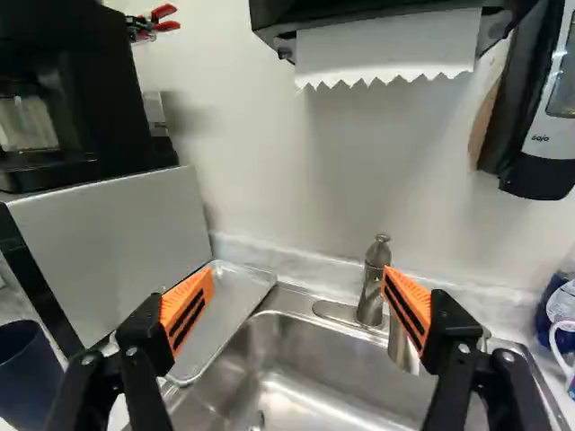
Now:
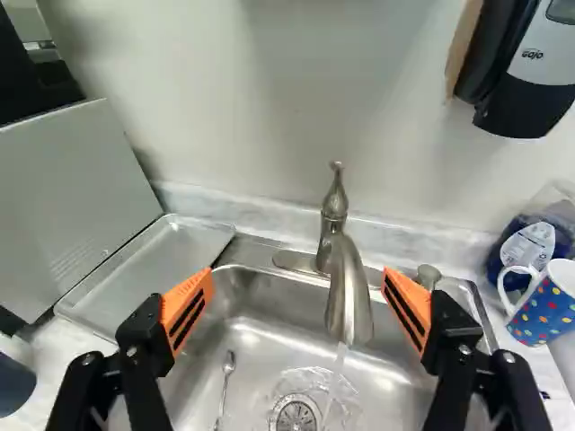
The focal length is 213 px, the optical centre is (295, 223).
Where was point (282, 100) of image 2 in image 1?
[332, 170]
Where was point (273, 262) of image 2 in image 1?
[312, 311]
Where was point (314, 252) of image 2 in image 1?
[355, 304]
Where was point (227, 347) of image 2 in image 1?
[258, 408]
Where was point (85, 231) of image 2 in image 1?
[153, 266]
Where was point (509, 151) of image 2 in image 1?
[536, 213]
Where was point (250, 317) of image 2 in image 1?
[284, 374]
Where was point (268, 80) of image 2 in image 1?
[321, 156]
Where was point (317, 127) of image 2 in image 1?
[360, 190]
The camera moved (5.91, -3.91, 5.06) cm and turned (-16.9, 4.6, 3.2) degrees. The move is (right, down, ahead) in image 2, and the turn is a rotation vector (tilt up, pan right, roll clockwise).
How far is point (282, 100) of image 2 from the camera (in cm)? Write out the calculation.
Same point in image 1: (332, 170)
Lens distortion: small
Corrected for the turn = (332, 170) rotated by (16.9, -4.6, -3.2) degrees = (313, 95)
Disparity in x = 313 - 282 = 31 px
Pixels from centre = 313 - 295 = 18 px
Depth = (focal length · move right - pixels from centre · move ahead) / disparity = (213 · 5.91 - 18 · 5.06) / 31 = (1258.83 - 91.08) / 31 = 1167.75 / 31 = 37.7 cm
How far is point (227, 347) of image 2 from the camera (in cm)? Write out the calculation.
Same point in image 1: (258, 408)
Lens distortion: small
Corrected for the turn = (258, 408) rotated by (16.9, -4.6, -3.2) degrees = (255, 322)
Disparity in x = 255 - 227 = 28 px
Pixels from centre = 255 - 295 = -40 px
Depth = (focal length · move right - pixels from centre · move ahead) / disparity = (213 · 5.91 - (-40) · 5.06) / 28 = (1258.83 - (-202.4)) / 28 = 1461.23 / 28 = 52.2 cm
